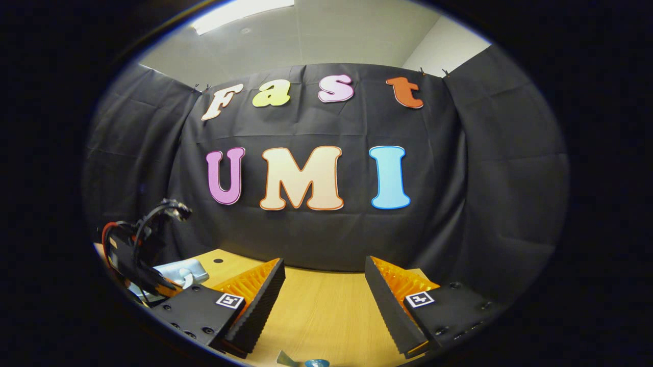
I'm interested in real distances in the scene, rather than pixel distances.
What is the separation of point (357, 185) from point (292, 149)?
0.348 m

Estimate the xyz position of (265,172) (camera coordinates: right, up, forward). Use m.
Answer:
(-0.279, 0.079, 0.713)

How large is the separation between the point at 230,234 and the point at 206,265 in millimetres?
245

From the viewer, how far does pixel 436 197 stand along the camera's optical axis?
648 mm

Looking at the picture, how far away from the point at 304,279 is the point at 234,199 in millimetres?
534

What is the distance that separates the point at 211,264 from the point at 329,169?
80.1 centimetres

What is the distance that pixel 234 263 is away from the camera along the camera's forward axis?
65.3 cm

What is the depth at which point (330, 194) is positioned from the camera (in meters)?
0.697

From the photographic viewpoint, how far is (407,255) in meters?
0.673

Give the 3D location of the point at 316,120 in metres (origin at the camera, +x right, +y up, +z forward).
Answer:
(-0.049, 0.380, 0.747)

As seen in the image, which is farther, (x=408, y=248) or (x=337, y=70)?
(x=337, y=70)

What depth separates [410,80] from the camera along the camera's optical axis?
27.76 inches

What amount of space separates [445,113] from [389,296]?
101.8 cm

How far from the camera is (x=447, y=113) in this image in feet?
2.128

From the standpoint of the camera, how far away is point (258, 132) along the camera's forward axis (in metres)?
0.740

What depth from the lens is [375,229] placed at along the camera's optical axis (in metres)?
0.669

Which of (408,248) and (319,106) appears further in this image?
(319,106)

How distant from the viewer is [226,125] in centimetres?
76.1

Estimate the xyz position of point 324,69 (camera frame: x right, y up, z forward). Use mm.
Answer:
(-11, 847, 778)

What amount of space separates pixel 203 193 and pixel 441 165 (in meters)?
1.257
